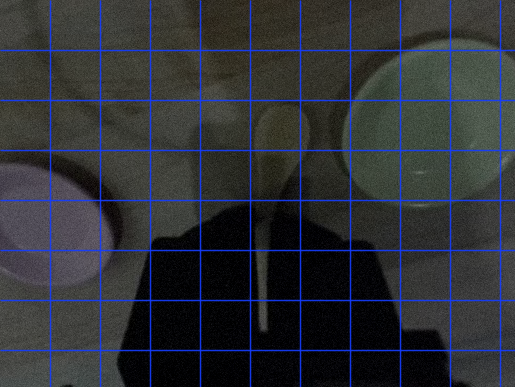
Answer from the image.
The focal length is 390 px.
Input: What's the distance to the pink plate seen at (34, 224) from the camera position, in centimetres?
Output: 20.7
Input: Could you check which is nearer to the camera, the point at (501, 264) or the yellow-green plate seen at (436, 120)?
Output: yellow-green plate seen at (436, 120)
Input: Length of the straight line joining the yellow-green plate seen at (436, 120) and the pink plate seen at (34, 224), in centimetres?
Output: 20.5
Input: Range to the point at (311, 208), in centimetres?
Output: 20.5
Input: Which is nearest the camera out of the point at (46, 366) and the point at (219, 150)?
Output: point at (219, 150)
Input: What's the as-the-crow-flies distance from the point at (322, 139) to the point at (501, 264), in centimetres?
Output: 13.4
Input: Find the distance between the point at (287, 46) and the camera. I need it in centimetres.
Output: 16.1
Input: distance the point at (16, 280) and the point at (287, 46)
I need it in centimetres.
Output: 20.9
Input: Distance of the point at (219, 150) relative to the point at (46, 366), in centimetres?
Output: 21.9
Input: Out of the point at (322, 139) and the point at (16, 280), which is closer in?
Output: point at (322, 139)
